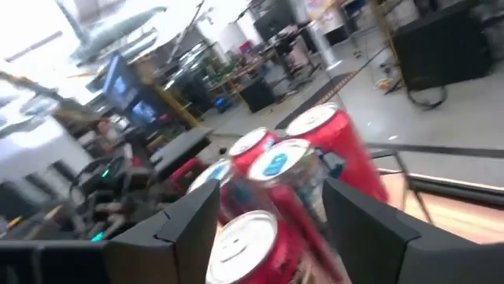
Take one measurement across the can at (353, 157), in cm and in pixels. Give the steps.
Real size: about 10.8 cm
Endpoints: (304, 113), (380, 181)
Size in the image = sqrt((380 - 304)^2 + (181 - 113)^2) = 102 px
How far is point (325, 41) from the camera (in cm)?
442.2
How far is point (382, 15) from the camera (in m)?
2.47
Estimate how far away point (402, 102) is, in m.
2.44
